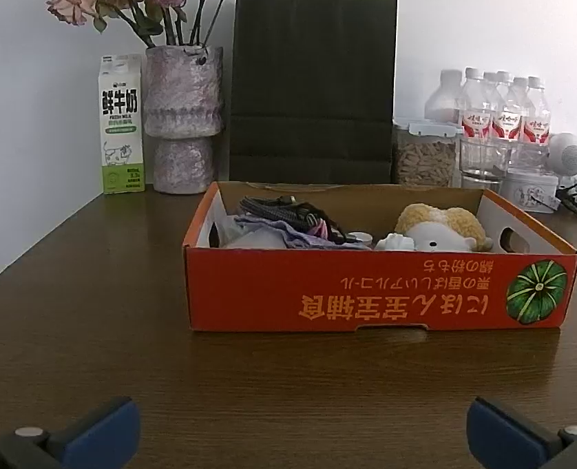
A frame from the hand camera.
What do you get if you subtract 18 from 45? Subtracting 18 from 45 gives 27.
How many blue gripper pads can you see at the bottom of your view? Two pads
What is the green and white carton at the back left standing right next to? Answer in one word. Vase
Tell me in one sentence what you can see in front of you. A red open-topped box holding a plush toy and some cloth and cords sits on a dark wooden table, with flowers, a milk carton, a black panel and plastic bottles behind it.
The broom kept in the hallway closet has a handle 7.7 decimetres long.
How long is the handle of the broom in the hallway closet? The broom's handle is 7.7 decimetres long.
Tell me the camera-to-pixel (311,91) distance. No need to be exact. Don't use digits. seven hundred eighty-three millimetres
